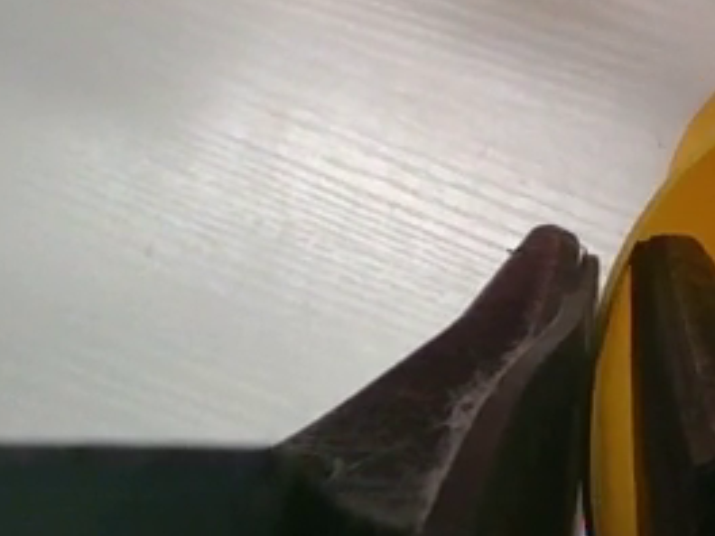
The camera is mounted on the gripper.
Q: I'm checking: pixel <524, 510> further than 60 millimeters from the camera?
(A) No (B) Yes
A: B
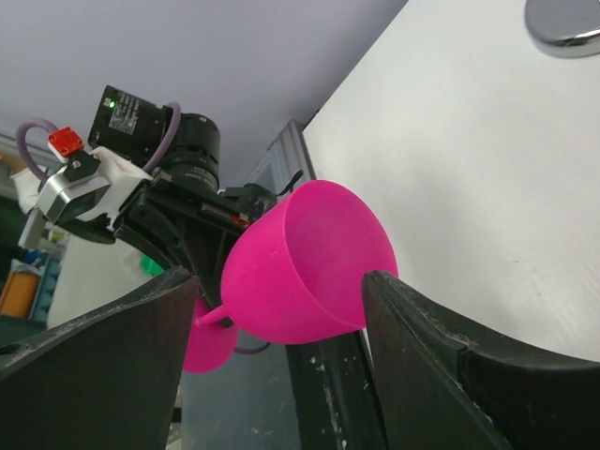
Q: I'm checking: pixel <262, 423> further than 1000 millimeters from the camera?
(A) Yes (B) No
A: B
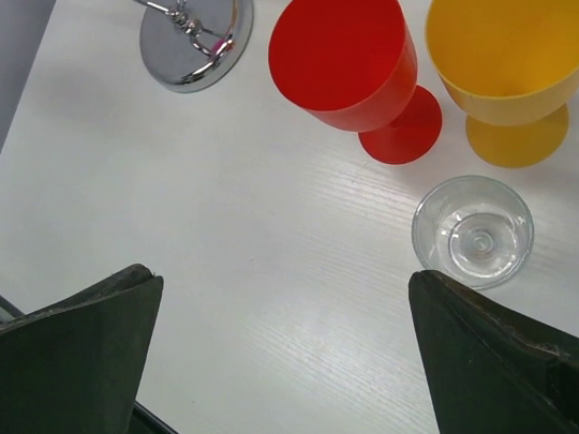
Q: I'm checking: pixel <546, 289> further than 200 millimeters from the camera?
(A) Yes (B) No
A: A
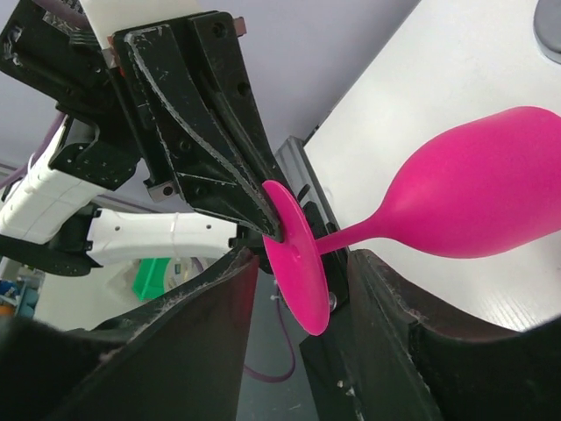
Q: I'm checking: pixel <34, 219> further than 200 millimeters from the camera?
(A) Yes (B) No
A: A
